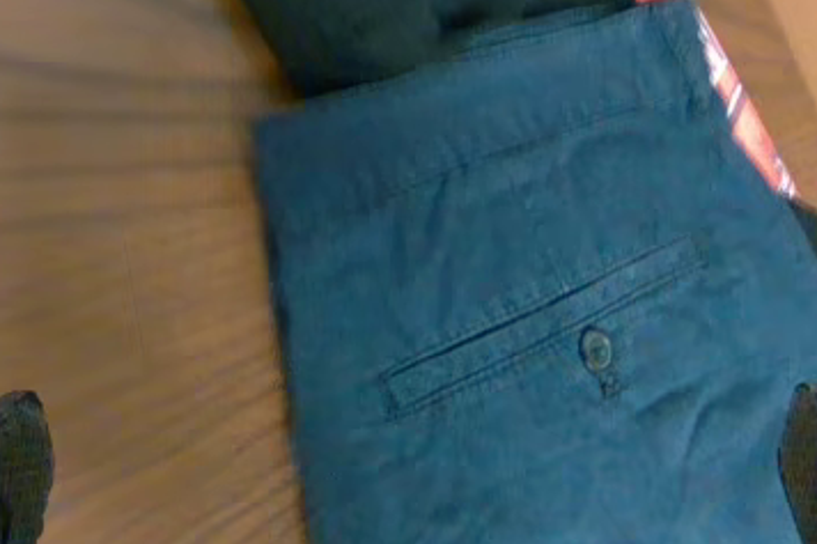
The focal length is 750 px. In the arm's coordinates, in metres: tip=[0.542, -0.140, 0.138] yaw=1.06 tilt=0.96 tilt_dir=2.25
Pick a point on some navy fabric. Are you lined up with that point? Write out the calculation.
Navy fabric: at (561, 320)
Going straight down, the gripper lands at: (171, 489)
Offset right in the picture ~ 0.111 m
Offset up in the picture ~ 0.054 m
Picture right, in the arm's axes = (cos(yaw), sin(yaw)) = (cos(1.06), sin(1.06)) = (0.489, 0.872)
Picture up, in the arm's axes = (-sin(yaw), cos(yaw)) = (-0.872, 0.489)
Move = offset right * picture right + offset up * picture up = 0.111 * (0.489, 0.872) + 0.054 * (-0.872, 0.489) = (0.007, 0.123) m
New position = tip + move = (0.542, -0.140) + (0.007, 0.123) = (0.549, -0.017) m
Distance to move = sqrt(0.007**2 + 0.123**2) = 0.123 m
Lined up (within 0.02 m)? 0.123 >= 0.02, so no
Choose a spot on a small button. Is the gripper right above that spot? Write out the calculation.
Small button: at (595, 350)
Going straight down, the gripper lands at: (171, 489)
Offset right in the picture ~ 0.124 m
Offset up in the picture ~ 0.045 m
Picture right, in the arm's axes = (cos(yaw), sin(yaw)) = (cos(1.06), sin(1.06)) = (0.489, 0.872)
Picture up, in the arm's axes = (-sin(yaw), cos(yaw)) = (-0.872, 0.489)
Move = offset right * picture right + offset up * picture up = 0.124 * (0.489, 0.872) + 0.045 * (-0.872, 0.489) = (0.021, 0.130) m
New position = tip + move = (0.542, -0.140) + (0.021, 0.130) = (0.563, -0.010) m
Distance to move = sqrt(0.021**2 + 0.130**2) = 0.132 m
Lined up (within 0.02 m)? 0.132 >= 0.02, so no
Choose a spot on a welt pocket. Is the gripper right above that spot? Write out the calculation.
Welt pocket: at (485, 354)
Going straight down, the gripper lands at: (171, 489)
Offset right in the picture ~ 0.084 m
Offset up in the picture ~ 0.042 m
Picture right, in the arm's axes = (cos(yaw), sin(yaw)) = (cos(1.06), sin(1.06)) = (0.489, 0.872)
Picture up, in the arm's axes = (-sin(yaw), cos(yaw)) = (-0.872, 0.489)
Move = offset right * picture right + offset up * picture up = 0.084 * (0.489, 0.872) + 0.042 * (-0.872, 0.489) = (0.004, 0.094) m
New position = tip + move = (0.542, -0.140) + (0.004, 0.094) = (0.546, -0.046) m
Distance to move = sqrt(0.004**2 + 0.094**2) = 0.094 m
Lined up (within 0.02 m)? 0.094 >= 0.02, so no
